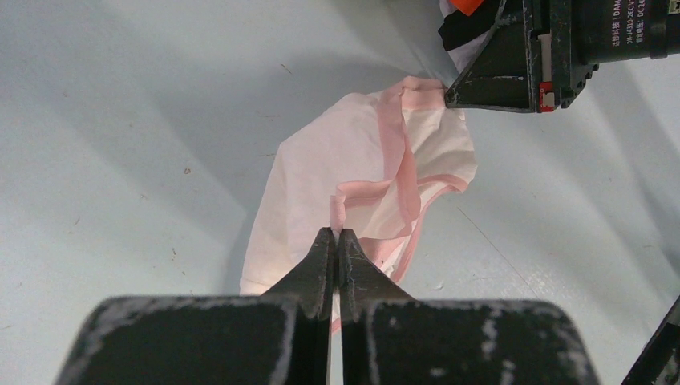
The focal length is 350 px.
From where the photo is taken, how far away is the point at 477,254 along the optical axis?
0.31 metres

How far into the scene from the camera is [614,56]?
0.650 feet

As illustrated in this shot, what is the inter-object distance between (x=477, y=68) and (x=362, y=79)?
89mm

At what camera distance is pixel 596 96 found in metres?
0.36

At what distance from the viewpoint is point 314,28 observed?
268 mm

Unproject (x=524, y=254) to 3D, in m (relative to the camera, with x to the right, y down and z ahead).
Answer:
(0.174, 0.059, 0.329)

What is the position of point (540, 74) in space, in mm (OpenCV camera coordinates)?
(129, -78, 224)

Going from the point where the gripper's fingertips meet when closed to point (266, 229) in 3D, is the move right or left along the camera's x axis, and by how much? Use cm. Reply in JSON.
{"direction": "left", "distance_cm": 5.4}

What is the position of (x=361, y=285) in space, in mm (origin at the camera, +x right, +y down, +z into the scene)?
(5, 23, 85)

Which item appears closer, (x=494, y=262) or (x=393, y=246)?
(x=393, y=246)

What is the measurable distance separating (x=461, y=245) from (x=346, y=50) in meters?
0.19

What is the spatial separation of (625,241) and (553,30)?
11.48 inches

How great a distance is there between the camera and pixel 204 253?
0.798 feet

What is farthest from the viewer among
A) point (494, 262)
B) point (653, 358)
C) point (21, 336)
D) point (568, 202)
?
point (653, 358)

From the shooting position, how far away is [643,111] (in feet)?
1.25

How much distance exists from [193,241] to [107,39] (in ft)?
0.48

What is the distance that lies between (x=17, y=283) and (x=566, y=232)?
1.470 ft

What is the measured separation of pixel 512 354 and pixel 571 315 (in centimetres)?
40.0

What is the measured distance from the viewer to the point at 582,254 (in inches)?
13.88

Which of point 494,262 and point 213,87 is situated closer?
point 213,87

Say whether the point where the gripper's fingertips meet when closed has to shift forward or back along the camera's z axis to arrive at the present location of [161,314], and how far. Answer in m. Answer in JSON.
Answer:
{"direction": "back", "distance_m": 0.115}

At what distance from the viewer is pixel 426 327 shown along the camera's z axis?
3.3 centimetres

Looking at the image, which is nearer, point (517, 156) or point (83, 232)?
point (83, 232)

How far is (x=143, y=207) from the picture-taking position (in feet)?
0.76

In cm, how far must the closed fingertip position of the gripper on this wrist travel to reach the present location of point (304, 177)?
9.3

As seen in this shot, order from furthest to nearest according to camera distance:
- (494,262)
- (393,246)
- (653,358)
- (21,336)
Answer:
(653,358) → (494,262) → (21,336) → (393,246)

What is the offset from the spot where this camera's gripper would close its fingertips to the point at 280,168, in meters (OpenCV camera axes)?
(-0.044, -0.038, 0.107)
